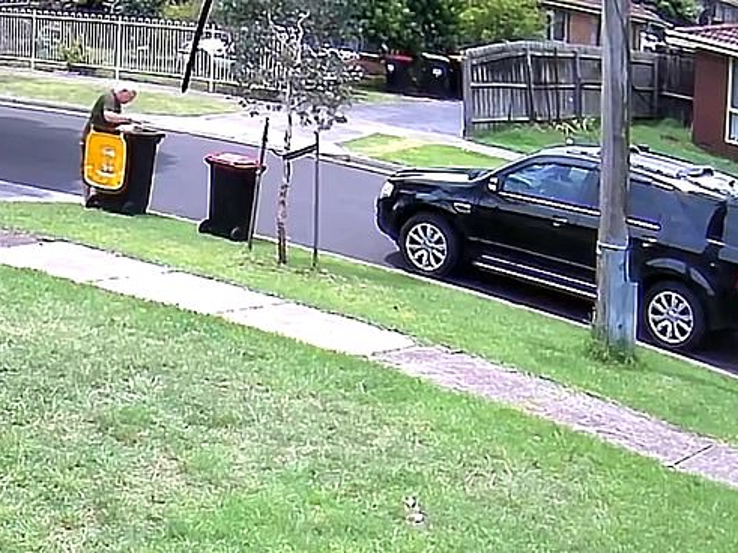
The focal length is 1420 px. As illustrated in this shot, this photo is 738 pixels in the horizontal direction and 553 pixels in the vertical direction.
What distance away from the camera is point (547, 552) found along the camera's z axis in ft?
19.8

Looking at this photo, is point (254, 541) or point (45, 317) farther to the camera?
point (45, 317)

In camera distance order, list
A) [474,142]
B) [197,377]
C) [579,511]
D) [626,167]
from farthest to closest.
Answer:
[474,142], [626,167], [197,377], [579,511]

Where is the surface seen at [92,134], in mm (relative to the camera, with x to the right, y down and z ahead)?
(-3008, -1545, 15525)

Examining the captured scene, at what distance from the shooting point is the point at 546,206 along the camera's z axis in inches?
582

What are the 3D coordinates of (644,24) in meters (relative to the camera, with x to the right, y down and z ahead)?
(8.66, -7.93, 44.70)

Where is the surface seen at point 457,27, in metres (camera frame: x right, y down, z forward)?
(2.32, -6.50, 37.19)

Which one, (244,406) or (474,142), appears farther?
(474,142)

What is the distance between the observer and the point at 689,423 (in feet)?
31.0

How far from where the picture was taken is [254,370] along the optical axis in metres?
8.46

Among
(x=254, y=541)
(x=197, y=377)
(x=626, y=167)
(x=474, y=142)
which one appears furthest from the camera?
(x=474, y=142)

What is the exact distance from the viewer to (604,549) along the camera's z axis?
6.18 m

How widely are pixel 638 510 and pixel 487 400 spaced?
1.97 metres

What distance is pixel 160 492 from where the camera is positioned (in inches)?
242

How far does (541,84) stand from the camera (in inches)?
1254

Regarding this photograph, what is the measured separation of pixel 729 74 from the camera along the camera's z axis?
104 ft

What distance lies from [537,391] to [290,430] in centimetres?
254

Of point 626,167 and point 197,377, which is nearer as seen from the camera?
point 197,377

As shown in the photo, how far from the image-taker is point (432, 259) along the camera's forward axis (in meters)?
15.3

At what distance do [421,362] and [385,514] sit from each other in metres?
3.51

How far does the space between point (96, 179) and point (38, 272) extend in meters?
4.81

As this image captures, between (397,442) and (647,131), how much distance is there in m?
28.2

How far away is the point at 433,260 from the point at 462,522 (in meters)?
9.14
